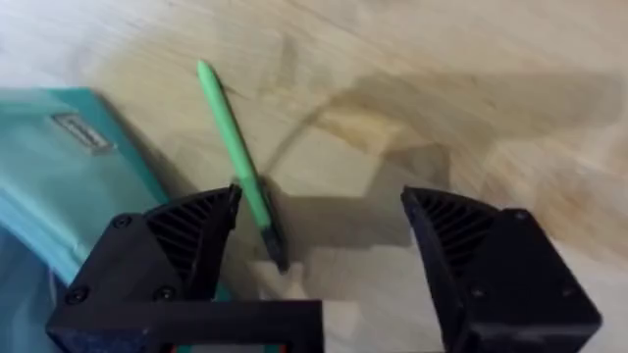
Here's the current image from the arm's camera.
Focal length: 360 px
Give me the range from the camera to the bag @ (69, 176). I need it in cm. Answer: Approximately 18.6 centimeters.
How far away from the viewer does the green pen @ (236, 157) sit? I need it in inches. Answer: Approximately 9.3 inches.
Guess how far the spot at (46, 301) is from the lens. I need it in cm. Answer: Approximately 20.9 centimeters.
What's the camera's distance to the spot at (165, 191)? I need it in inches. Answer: Approximately 10.1 inches.
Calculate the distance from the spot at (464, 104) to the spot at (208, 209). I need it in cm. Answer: Approximately 16.1 centimeters.
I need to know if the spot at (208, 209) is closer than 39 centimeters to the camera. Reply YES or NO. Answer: YES.
